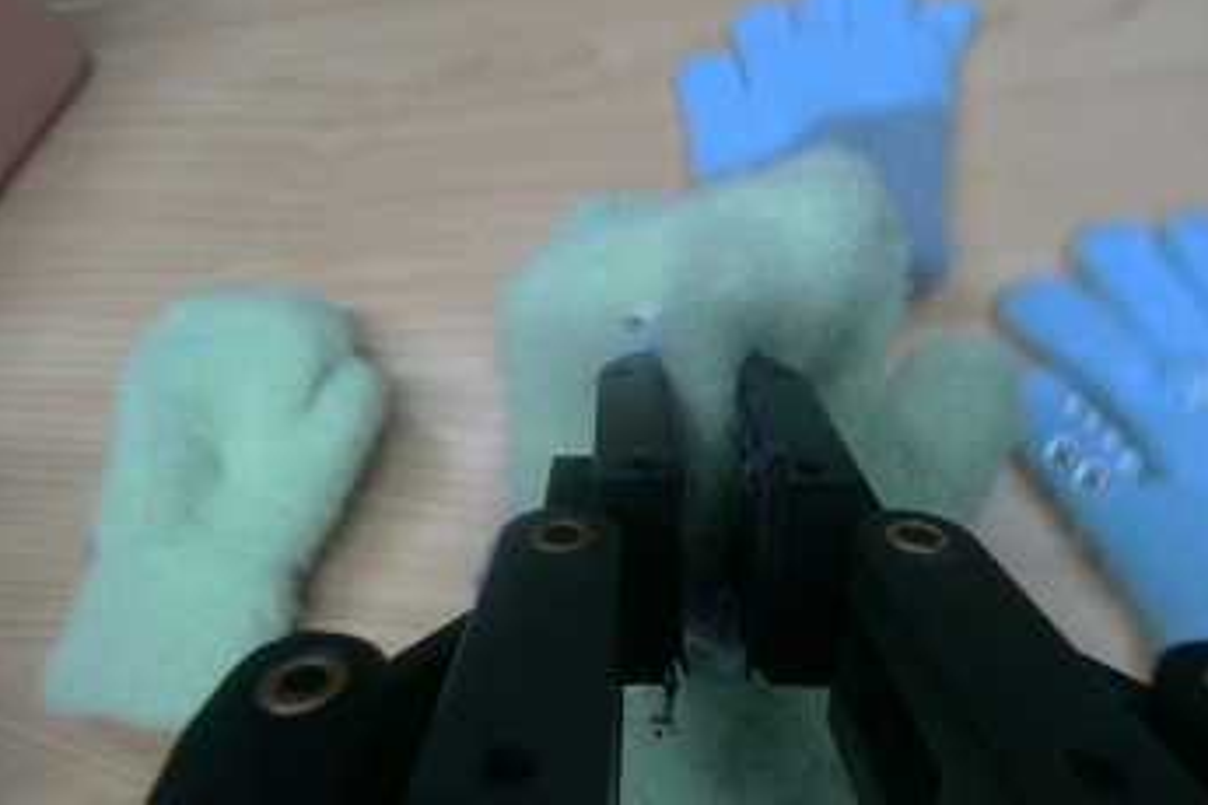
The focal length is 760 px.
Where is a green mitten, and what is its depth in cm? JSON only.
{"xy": [250, 390], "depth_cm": 18.9}
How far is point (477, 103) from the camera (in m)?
0.263
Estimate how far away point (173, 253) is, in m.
0.259
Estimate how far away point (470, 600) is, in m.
0.173
